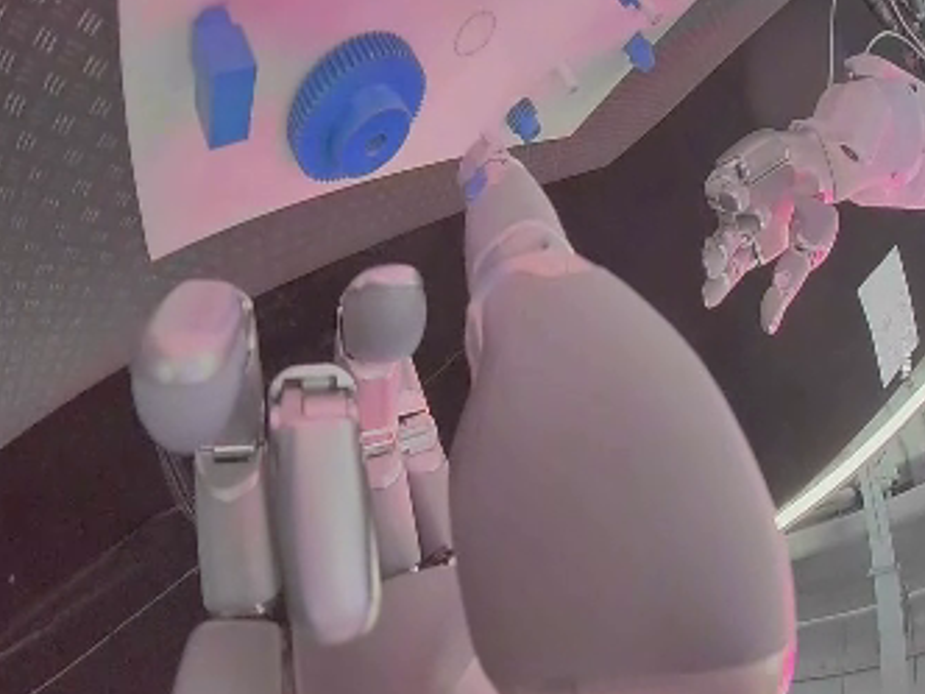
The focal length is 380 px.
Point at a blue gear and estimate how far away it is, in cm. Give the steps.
Pixel: (360, 101)
Edges: (301, 163), (411, 53)
Apparent size = √((411 − 301)² + (163 − 53)²) = 156 px
Actual size ≈ 5.6 cm
Distance from the camera = focal length × actual size / apparent size = 380 × 5.6 / 156 = 13.6 cm
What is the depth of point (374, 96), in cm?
12.8
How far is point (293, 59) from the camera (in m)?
0.106
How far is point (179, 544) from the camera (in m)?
0.496
